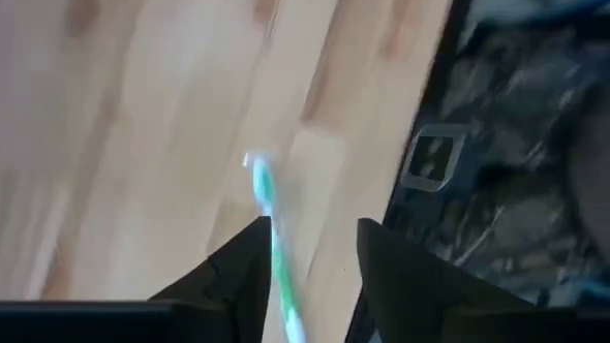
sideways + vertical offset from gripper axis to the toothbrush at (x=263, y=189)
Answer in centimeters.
It's 2.5 cm to the left and 4.0 cm down in the gripper's frame.
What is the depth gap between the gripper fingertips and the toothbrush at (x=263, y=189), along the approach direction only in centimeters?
Looks like 13.9 cm.
